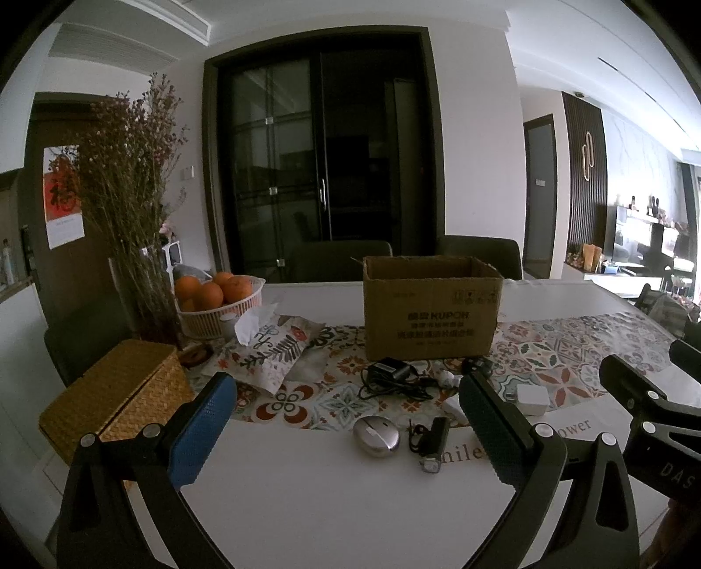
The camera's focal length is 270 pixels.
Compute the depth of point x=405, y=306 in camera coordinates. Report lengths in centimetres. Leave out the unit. 41.0
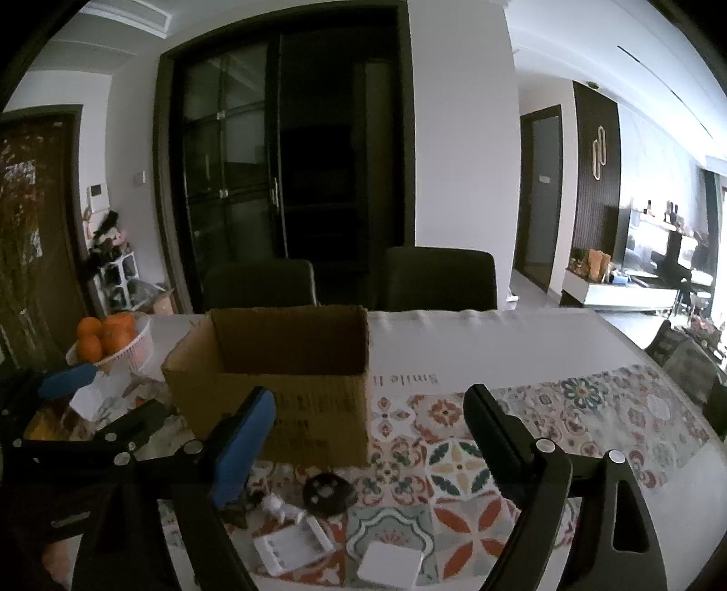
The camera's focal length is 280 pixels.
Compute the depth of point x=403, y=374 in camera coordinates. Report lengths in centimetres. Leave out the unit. 47.6
